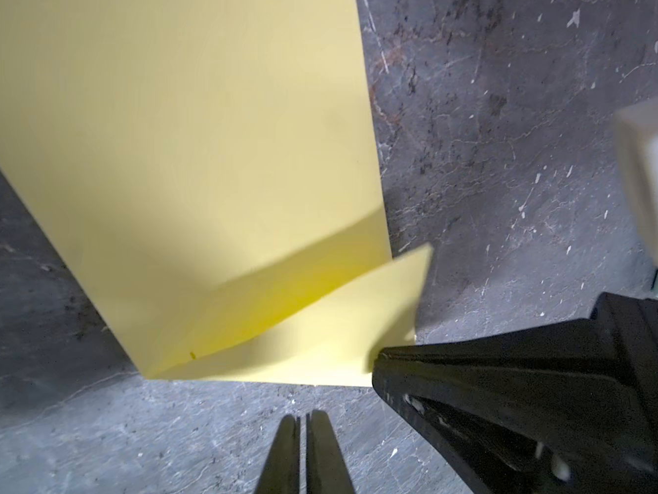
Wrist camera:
Looking at this photo, what's the depth of the spot at (513, 314), in mm? Return JSON.
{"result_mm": 232}
What's the z-distance of the spot at (396, 59) from the camera, in mm? Return JSON.
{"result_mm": 118}
distance from camera to the spot at (555, 263), in mm? Return JSON.
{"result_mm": 245}
I need to know: is the spot at (516, 362) nearer the camera than the spot at (229, 165) is? Return JSON.
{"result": false}
Please verify whether the lens is less than 50 millimeters from the spot at (168, 442). Return JSON.
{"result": false}
Camera-to-spot at (654, 457) range, in mm? Return JSON.
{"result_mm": 83}
